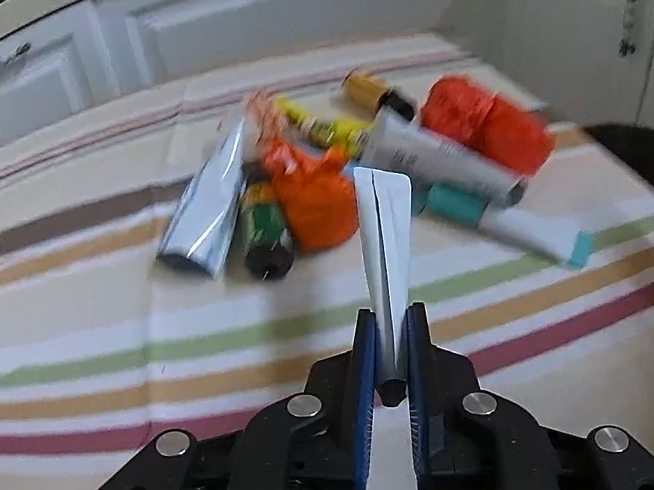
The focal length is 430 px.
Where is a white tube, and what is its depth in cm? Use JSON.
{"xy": [409, 149], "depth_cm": 23.4}
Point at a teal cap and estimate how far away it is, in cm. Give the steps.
Position in the image: (451, 203)
Endpoints: (427, 194), (482, 215)
Size in the image = sqrt((482 - 427)**2 + (215 - 194)**2) = 59 px
Real size ~ 3.0 cm
Depth = focal length * real size / size in the image = 430 * 3.0 / 59 = 21.9 cm
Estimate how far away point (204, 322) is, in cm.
18.0
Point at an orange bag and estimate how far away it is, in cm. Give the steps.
Position in the image: (316, 197)
Endpoints: (299, 148), (338, 244)
Size in the image = sqrt((338 - 299)**2 + (244 - 148)**2) = 104 px
Real size ~ 5.4 cm
Depth = focal length * real size / size in the image = 430 * 5.4 / 104 = 22.3 cm
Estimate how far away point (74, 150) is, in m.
0.327
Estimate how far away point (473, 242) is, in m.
0.213
